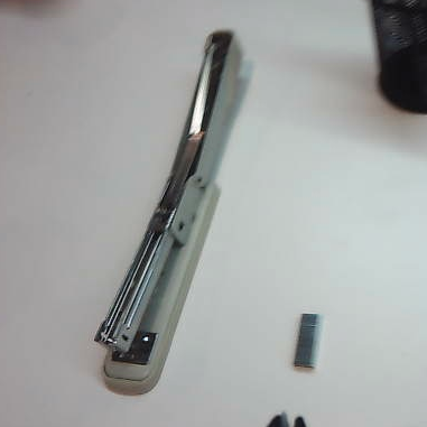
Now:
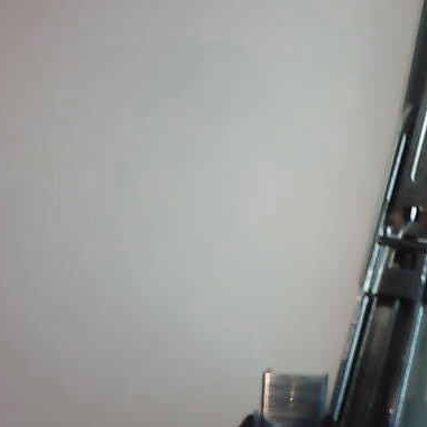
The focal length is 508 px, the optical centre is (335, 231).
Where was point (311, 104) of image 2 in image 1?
[148, 181]
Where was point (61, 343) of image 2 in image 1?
[3, 287]
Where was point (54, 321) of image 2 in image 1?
out of view
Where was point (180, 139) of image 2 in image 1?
[82, 195]
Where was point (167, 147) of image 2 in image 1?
[74, 198]
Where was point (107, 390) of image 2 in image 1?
[30, 303]
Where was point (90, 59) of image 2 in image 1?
[32, 159]
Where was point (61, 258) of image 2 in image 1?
[6, 250]
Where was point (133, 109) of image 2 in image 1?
[57, 182]
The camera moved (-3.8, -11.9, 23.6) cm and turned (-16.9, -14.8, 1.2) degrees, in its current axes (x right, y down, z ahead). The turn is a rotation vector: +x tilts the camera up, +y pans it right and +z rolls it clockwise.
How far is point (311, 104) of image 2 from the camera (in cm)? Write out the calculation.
In image 1: (148, 181)
Lens distortion: small
Corrected for the turn = (148, 181) rotated by (16.9, 14.8, -1.2) degrees = (277, 31)
Parallax in y = 31 - 104 = -73 px
Pixels from centre = 31 - 231 = -200 px
Depth = (focal length · move down - pixels from centre · move ahead) / parallax = (508 · (-11.9) - (-200) · 23.6) / (-73) = (-6045.2 - (-4720)) / (-73) = -1325.2 / (-73) = 18.2 cm
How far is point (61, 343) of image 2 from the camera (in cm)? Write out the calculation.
In image 1: (3, 287)
Lens distortion: small
Corrected for the turn = (3, 287) rotated by (16.9, 14.8, -1.2) degrees = (164, 142)
Parallax in y = 142 - 343 = -201 px
Pixels from centre = 142 - 231 = -89 px
Depth = (focal length · move down - pixels from centre · move ahead) / parallax = (508 · (-11.9) - (-89) · 23.6) / (-201) = (-6045.2 - (-2100.4)) / (-201) = -3944.8 / (-201) = 19.6 cm
